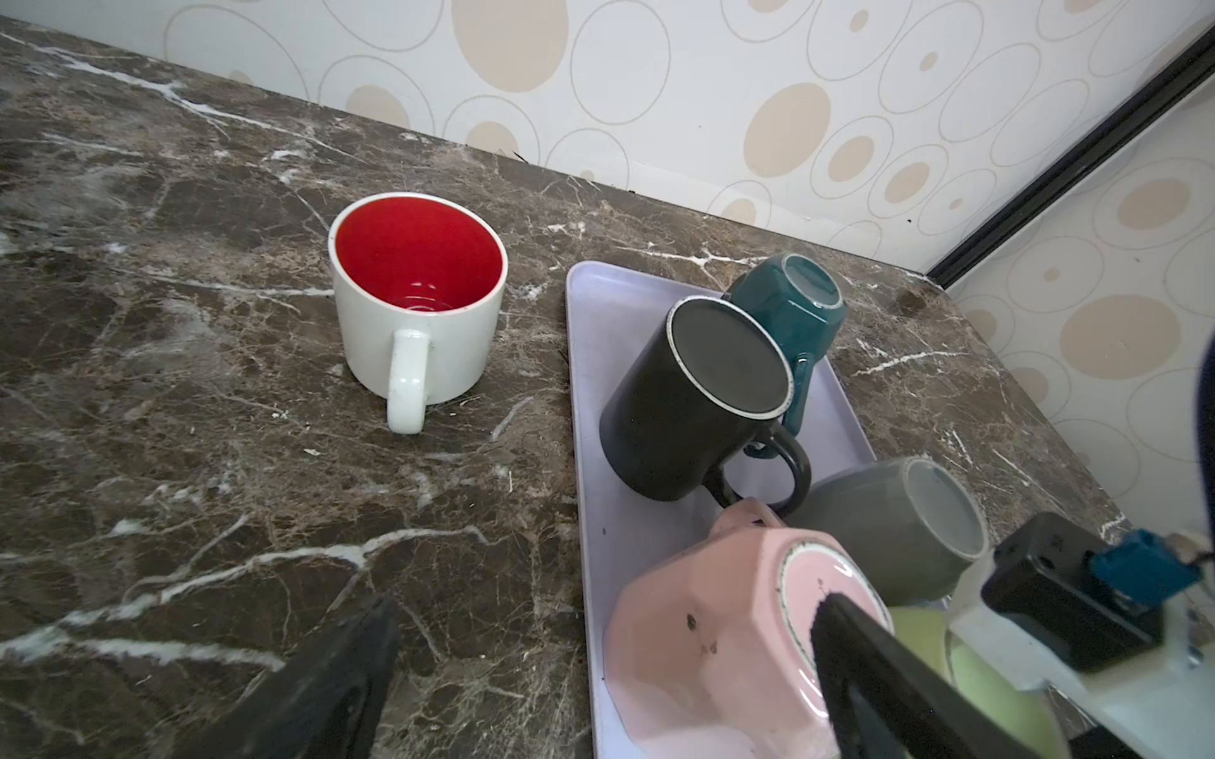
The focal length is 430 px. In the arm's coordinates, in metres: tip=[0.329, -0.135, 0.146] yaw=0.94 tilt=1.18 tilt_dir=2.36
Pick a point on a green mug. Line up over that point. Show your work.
Green mug: at (786, 291)
Spot straight below the gripper: (488, 694)
Offset right in the picture: about 0.132 m
Offset up in the picture: about 0.186 m
Picture right, in the arm's axes = (cos(yaw), sin(yaw)) = (cos(0.94), sin(0.94)) = (0.590, 0.808)
Picture up, in the arm's axes = (-sin(yaw), cos(yaw)) = (-0.808, 0.590)
Move = offset right * picture right + offset up * picture up = 0.132 * (0.590, 0.808) + 0.186 * (-0.808, 0.590) = (-0.072, 0.216) m
New position = tip + move = (0.329, -0.135) + (-0.072, 0.216) = (0.257, 0.081) m
Distance to move = sqrt((-0.072)^2 + 0.216^2) = 0.228 m
Lined up to begin with (within 0.02 m)? 0.228 >= 0.02, so no
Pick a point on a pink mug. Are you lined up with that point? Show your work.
Pink mug: at (715, 689)
Spot straight below the gripper: (488, 694)
Offset right in the picture: about 0.062 m
Offset up in the picture: about -0.005 m
Picture right, in the arm's axes = (cos(yaw), sin(yaw)) = (cos(0.94), sin(0.94)) = (0.590, 0.808)
Picture up, in the arm's axes = (-sin(yaw), cos(yaw)) = (-0.808, 0.590)
Move = offset right * picture right + offset up * picture up = 0.062 * (0.590, 0.808) + (-0.005) * (-0.808, 0.590) = (0.041, 0.047) m
New position = tip + move = (0.329, -0.135) + (0.041, 0.047) = (0.370, -0.088) m
Distance to move = sqrt(0.041^2 + 0.047^2) = 0.062 m
Lined up (within 0.02 m)? 0.062 >= 0.02, so no
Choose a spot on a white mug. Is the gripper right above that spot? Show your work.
White mug: at (415, 251)
Spot straight below the gripper: (488, 694)
Offset right in the picture: about -0.086 m
Offset up in the picture: about 0.199 m
Picture right, in the arm's axes = (cos(yaw), sin(yaw)) = (cos(0.94), sin(0.94)) = (0.590, 0.808)
Picture up, in the arm's axes = (-sin(yaw), cos(yaw)) = (-0.808, 0.590)
Move = offset right * picture right + offset up * picture up = -0.086 * (0.590, 0.808) + 0.199 * (-0.808, 0.590) = (-0.212, 0.048) m
New position = tip + move = (0.329, -0.135) + (-0.212, 0.048) = (0.117, -0.087) m
Distance to move = sqrt((-0.212)^2 + 0.048^2) = 0.217 m
Lined up (within 0.02 m)? 0.217 >= 0.02, so no
